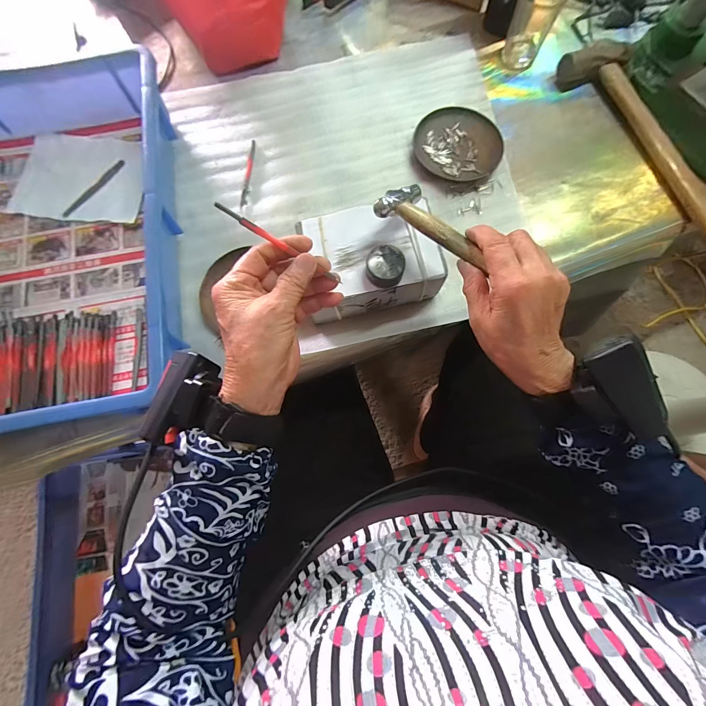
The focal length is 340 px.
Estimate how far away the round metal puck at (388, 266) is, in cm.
34.0
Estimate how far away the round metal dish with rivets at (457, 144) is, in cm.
45.2
